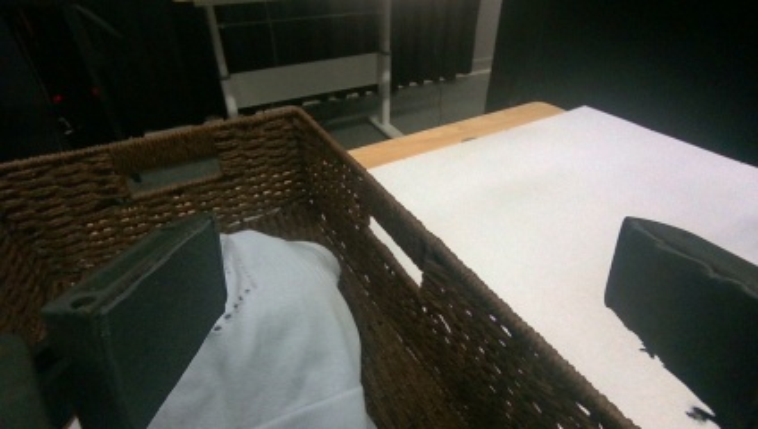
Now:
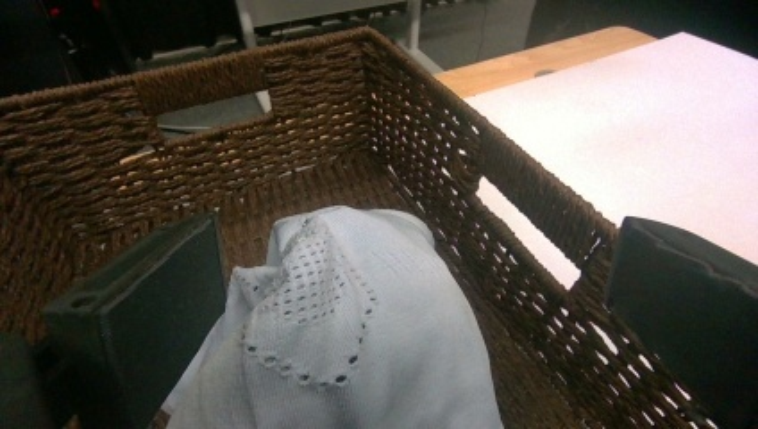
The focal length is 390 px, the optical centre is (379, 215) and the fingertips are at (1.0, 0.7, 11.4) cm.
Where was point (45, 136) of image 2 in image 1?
[35, 191]
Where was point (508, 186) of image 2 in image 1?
[378, 216]
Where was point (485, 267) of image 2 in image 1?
[381, 286]
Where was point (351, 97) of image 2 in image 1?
[287, 160]
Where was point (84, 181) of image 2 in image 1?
[63, 227]
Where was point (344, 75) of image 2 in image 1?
[280, 143]
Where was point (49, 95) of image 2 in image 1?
[42, 160]
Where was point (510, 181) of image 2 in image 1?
[378, 212]
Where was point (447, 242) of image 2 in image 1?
[362, 272]
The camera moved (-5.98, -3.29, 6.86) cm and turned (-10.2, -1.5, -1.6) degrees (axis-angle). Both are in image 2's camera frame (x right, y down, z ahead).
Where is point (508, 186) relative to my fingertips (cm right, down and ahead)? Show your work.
Match in image 1: (378, 216)
Lens distortion: small
Without the rotation = (378, 216) rotated by (10.2, 1.5, 1.6) degrees = (389, 146)
Disparity in x = 389 − 508 = -119 px
Pixels from centre = 389 − 379 = 10 px
Depth = (focal length × move right − pixels from centre × move ahead) / disparity = (390 × (-5.98) − 10 × 6.86) / (-119) = (-2332.2 − 68.6) / (-119) = -2400.8 / (-119) = 20.2 cm
Right of the camera = (x − centre x) × depth / focal length = (508 − 379) × 20.2 / 390 = 6.7 cm
Down from the camera = (y − centre y) × depth / focal length = (186 − 215) × 20.2 / 390 = -1.5 cm
From the fingertips = (right, down, depth) − fingertips = (6.7, -1.5, 20.2) − (1.0, 0.7, 11.4) = (5.7, -2.2, 8.8) cm
Is that point where the fingertips would close? no
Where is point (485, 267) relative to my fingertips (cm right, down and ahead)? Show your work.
Match in image 1: (381, 286)
Lens distortion: small
Without the rotation = (381, 286) rotated by (10.2, 1.5, 1.6) degrees = (390, 216)
Disparity in x = 390 − 485 = -95 px
Pixels from centre = 390 − 379 = 11 px
Depth = (focal length × move right − pixels from centre × move ahead) / disparity = (390 × (-5.98) − 11 × 6.86) / (-95) = (-2332.2 − 75.46) / (-95) = -2407.66 / (-95) = 25.3 cm
Right of the camera = (x − centre x) × depth / focal length = (485 − 379) × 25.3 / 390 = 6.9 cm
Down from the camera = (y − centre y) × depth / focal length = (267 − 215) × 25.3 / 390 = 3.4 cm
From the fingertips = (right, down, depth) − fingertips = (6.9, 3.4, 25.3) − (1.0, 0.7, 11.4) = (5.9, 2.7, 13.9) cm
Is that point where the fingertips would close? no
